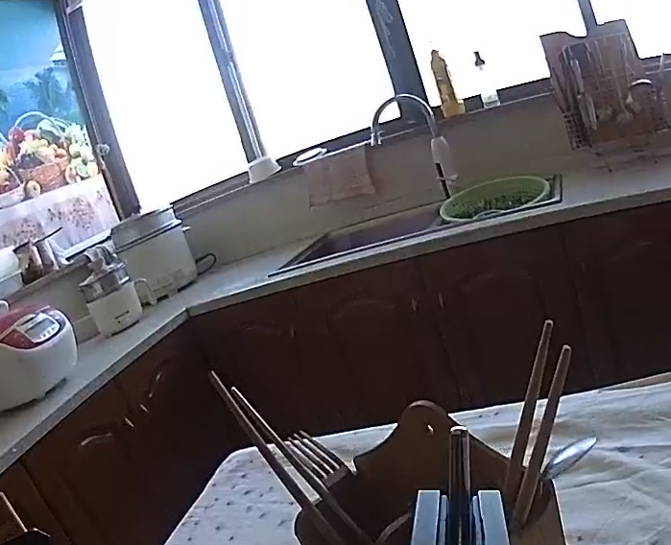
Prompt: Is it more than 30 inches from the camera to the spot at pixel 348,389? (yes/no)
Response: yes

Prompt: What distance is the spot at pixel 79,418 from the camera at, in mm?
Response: 1246 millimeters

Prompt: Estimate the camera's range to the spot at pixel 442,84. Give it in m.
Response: 1.770 meters

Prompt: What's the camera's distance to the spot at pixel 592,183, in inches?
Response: 54.7 inches

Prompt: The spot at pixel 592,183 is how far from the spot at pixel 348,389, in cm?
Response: 83.8 centimeters

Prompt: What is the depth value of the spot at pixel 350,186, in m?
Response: 1.952 meters

